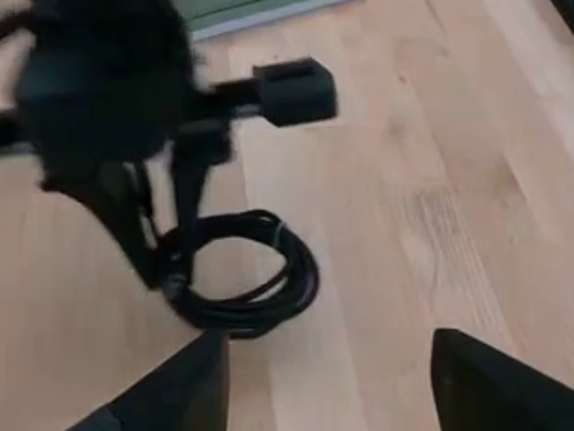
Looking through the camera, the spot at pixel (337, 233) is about 14.8 in away.
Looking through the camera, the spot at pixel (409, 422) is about 11.9 in away.
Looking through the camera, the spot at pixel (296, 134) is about 16.9 in away.
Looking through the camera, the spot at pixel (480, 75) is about 19.1 in away.
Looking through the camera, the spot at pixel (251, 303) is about 11.5 in away.
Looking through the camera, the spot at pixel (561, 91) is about 18.8 in away.
